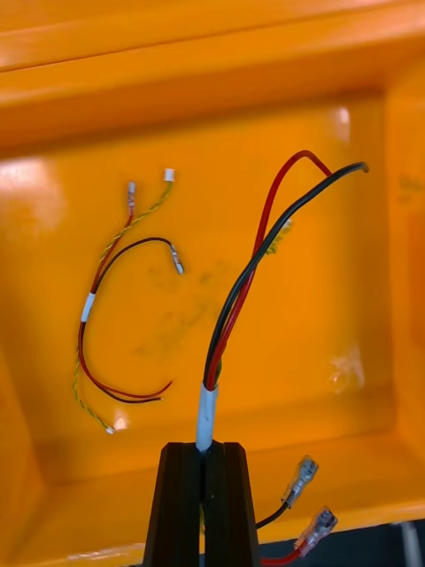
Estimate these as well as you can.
Tell me the distance between the surface at (366, 431) and the surface at (187, 158). Answer in inches. Answer: 10.3
Give me the depth of the bin at (310, 337). Answer in inches. Answer: 10.6
Is the camera more than 10 inches away from the surface at (233, 91)? Answer: no
Estimate the distance that separates the surface at (341, 272) and the bin at (310, 337). Answer in inches. Answer: 2.1
How much farther than the surface at (329, 122) is the surface at (352, 553) from the camera in inches? Answer: 3.6
How far away from the viewer does the surface at (396, 182) sit in inches? Answer: 9.2
The surface at (187, 158) — depth in inches? Answer: 9.2
